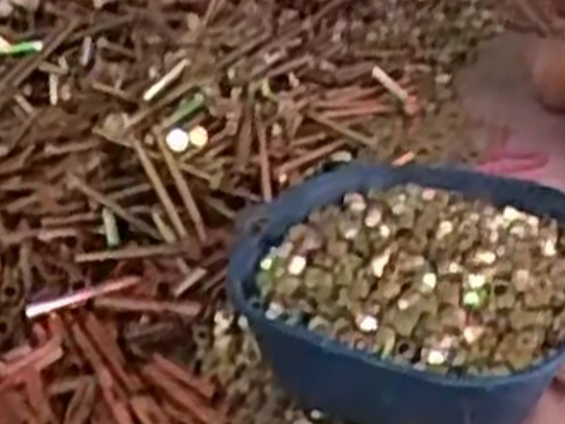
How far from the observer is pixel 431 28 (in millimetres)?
1242

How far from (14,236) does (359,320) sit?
14.29 inches

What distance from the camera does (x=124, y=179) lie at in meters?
0.937

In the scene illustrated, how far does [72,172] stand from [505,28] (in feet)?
1.865

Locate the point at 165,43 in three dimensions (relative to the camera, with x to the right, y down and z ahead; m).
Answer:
(-0.104, -0.151, 1.046)

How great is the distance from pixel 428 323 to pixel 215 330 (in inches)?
7.81

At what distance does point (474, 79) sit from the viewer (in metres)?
1.123

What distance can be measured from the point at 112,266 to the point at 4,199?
5.65 inches

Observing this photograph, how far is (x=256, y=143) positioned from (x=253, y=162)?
0.015 m

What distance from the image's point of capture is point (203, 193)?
2.980 ft

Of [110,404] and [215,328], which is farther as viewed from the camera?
[215,328]

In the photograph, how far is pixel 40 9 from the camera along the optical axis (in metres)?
1.244

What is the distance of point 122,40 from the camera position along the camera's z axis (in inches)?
45.96

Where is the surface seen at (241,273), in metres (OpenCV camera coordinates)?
(-0.025, 0.038, 0.722)

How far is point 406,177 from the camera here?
806 mm

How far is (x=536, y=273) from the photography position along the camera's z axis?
2.244 ft

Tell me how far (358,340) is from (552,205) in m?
0.194

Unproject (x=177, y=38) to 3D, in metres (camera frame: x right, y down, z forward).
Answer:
(-0.093, -0.156, 1.042)

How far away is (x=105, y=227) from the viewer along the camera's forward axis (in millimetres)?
897
